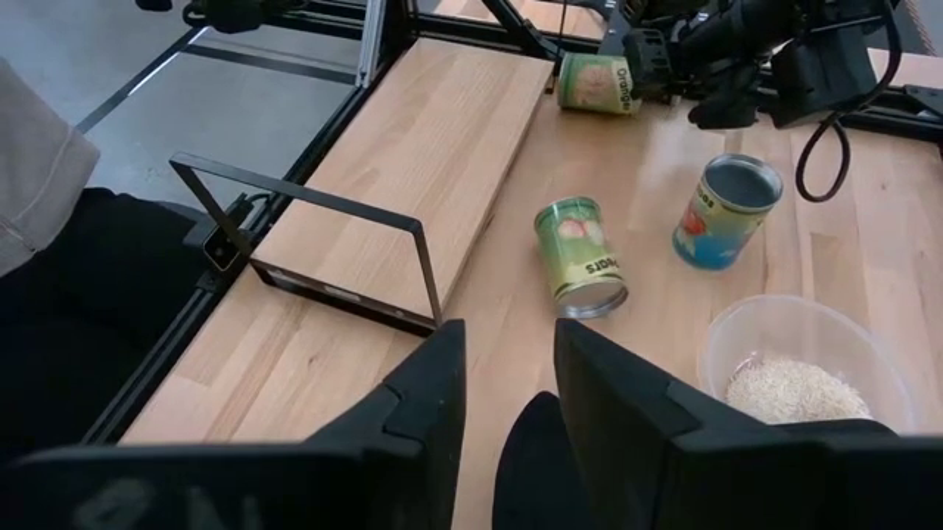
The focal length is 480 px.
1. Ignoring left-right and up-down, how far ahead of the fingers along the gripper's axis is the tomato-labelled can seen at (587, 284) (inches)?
Something like 11.2 in.
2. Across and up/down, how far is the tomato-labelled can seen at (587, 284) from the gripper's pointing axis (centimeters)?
Move the gripper 9.0 cm right and 10.5 cm down.
